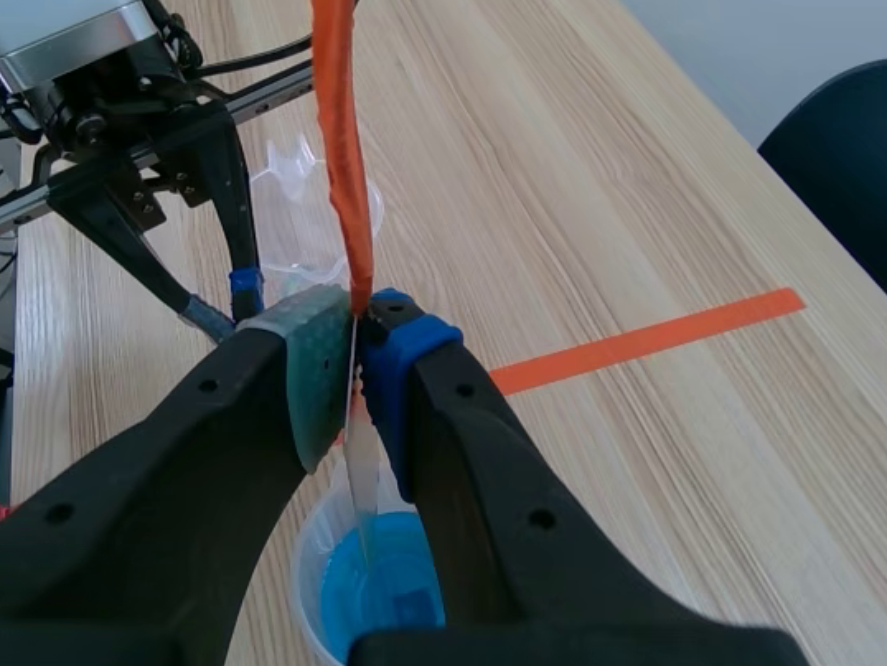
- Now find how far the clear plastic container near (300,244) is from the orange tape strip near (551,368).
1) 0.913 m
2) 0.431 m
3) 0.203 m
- 3) 0.203 m
